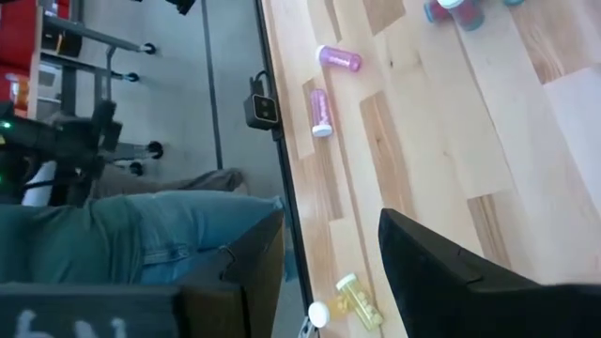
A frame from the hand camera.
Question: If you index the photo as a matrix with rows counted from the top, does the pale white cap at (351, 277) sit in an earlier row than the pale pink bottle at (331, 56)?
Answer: no

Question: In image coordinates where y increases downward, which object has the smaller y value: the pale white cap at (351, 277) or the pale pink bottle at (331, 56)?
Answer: the pale pink bottle

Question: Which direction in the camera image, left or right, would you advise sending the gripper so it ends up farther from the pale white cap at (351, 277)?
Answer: left

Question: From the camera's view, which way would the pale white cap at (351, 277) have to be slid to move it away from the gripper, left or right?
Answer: right

